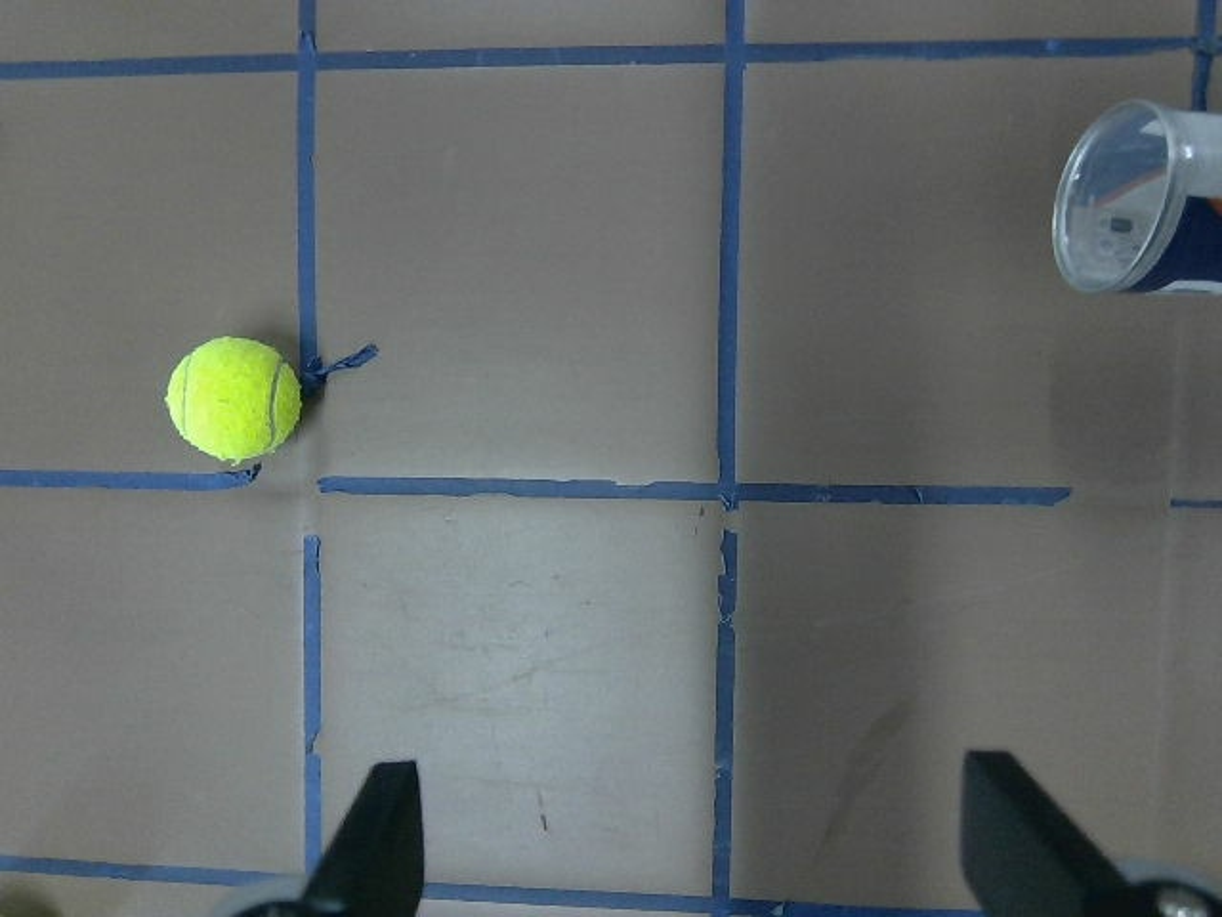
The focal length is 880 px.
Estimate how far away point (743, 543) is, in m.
0.496
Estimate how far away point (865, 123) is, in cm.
47.7
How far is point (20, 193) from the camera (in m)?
0.516
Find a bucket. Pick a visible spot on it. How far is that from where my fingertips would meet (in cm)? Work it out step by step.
Where the fingertips would meet: pixel (684, 778), depth ≈ 16.0 cm
Bucket: pixel (1138, 209), depth ≈ 37.5 cm
Ahead = object depth - fingertip depth = 37.5 - 16.0 = 21.5 cm
Right of the fingertips ≈ 20.9 cm
Down from the fingertips ≈ -16.4 cm
Straight-line distance = √(ahead² + right² + down²) = √(21.5² + 20.9² + (-16.4)²) = 34.2 cm
